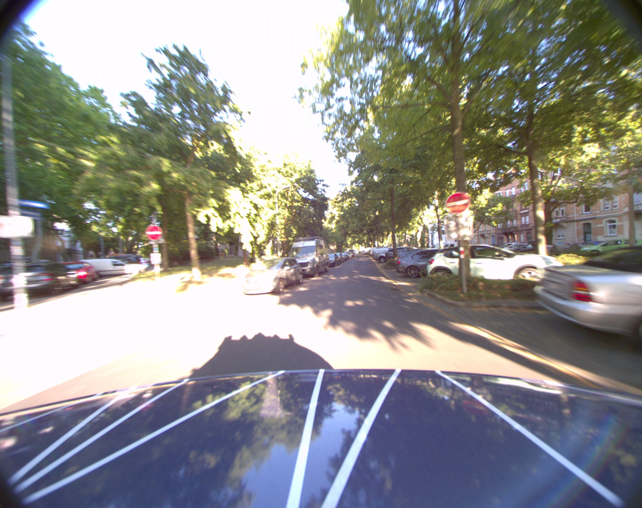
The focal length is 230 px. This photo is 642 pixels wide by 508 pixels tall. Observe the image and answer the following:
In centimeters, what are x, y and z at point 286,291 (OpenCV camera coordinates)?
(-167, 164, 1046)

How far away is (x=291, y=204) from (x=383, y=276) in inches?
458

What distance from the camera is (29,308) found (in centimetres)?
800

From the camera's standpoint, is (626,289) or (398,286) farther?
(398,286)

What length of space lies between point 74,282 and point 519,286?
19219mm

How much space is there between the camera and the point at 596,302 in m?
2.99

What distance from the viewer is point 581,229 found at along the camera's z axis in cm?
3595

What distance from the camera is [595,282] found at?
327 cm

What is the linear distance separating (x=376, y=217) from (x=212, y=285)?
24.6 metres

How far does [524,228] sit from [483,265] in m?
55.0

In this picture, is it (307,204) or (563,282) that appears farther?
(307,204)

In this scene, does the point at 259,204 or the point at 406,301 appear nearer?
the point at 406,301

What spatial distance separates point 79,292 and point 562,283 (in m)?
17.3

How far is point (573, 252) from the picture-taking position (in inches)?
768

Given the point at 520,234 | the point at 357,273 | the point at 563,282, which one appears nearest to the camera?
the point at 563,282

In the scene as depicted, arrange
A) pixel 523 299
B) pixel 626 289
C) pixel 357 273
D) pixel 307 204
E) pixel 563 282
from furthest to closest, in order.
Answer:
pixel 307 204
pixel 357 273
pixel 523 299
pixel 563 282
pixel 626 289

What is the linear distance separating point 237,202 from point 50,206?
28095 millimetres

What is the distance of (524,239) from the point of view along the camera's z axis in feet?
158

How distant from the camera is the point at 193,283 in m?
11.3

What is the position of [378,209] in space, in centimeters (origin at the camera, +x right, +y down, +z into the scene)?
(838, -696, 3359)

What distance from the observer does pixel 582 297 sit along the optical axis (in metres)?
3.15

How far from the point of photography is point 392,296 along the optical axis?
27.6 ft

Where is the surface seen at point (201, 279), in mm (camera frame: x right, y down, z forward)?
(-6416, 1195, 11951)
